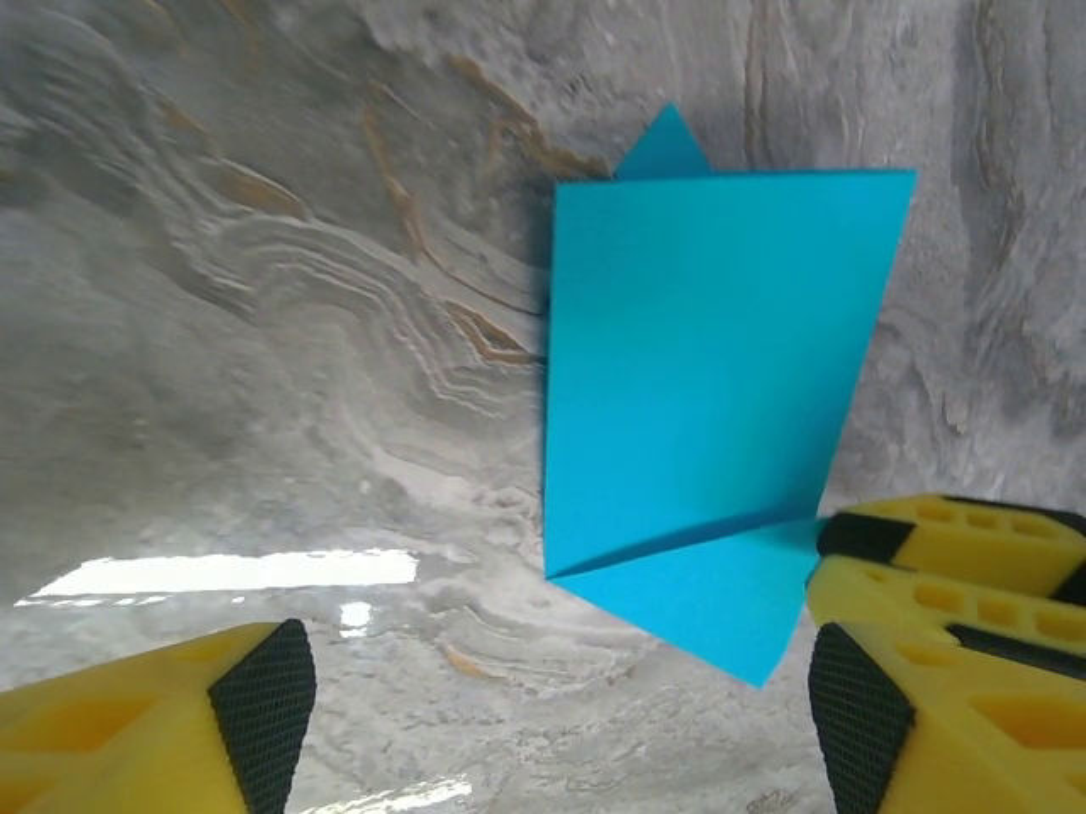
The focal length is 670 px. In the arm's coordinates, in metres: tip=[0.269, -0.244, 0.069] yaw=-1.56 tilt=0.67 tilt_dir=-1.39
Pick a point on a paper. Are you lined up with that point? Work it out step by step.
Paper: at (715, 297)
Spot straight below the gripper: (387, 507)
Gap right in the image ≈ 0.076 m
Gap up in the image ≈ 0.036 m
Image right, in the arm's axes = (cos(yaw), sin(yaw)) = (cos(-1.56), sin(-1.56)) = (0.011, -1.000)
Image up, in the arm's axes = (-sin(yaw), cos(yaw)) = (1.000, 0.011)
Move = gap right × image right + gap up × image up = 0.076 × (0.011, -1.000) + 0.036 × (1.000, 0.011) = (0.037, -0.076) m
Target = tip + move = (0.269, -0.244) + (0.037, -0.076) = (0.306, -0.320) m
Length of the move = √(0.037² + (-0.076)²) = 0.085 m
Lined up (within 0.02 m)? 0.085 ≥ 0.02, so no
